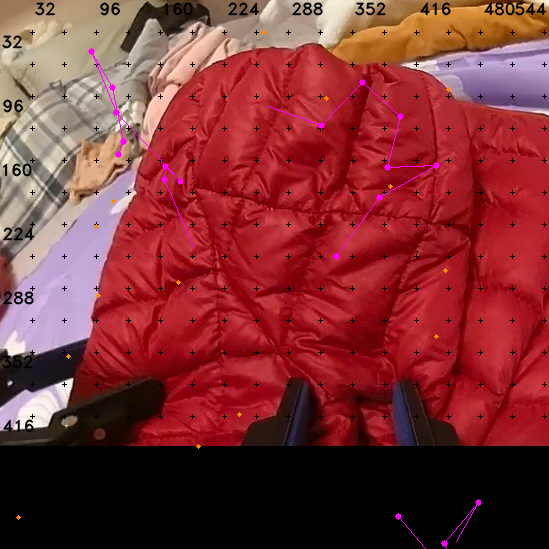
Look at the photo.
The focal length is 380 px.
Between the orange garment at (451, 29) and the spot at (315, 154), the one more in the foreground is the spot at (315, 154).
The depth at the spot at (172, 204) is 16.3 centimeters.
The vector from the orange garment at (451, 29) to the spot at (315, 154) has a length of 36.7 centimeters.
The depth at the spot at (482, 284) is 11.7 centimeters.
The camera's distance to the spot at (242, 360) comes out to 12.6 centimeters.
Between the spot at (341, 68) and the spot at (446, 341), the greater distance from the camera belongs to the spot at (341, 68).
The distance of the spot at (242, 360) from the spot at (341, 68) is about 11.5 centimeters.
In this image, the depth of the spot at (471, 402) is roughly 9.5 centimeters.
